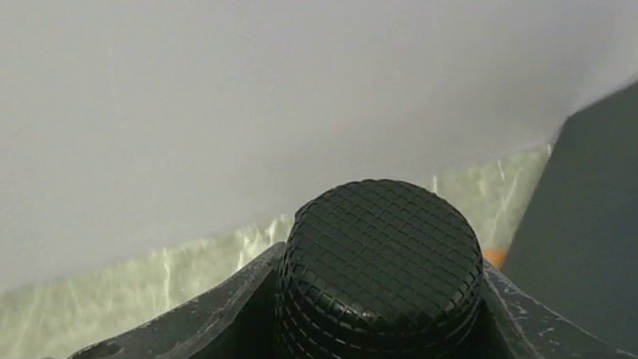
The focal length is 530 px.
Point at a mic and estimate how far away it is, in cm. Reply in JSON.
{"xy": [381, 270], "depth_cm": 10.0}
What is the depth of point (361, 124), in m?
0.47
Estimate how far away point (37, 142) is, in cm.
35.7
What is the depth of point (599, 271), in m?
0.38
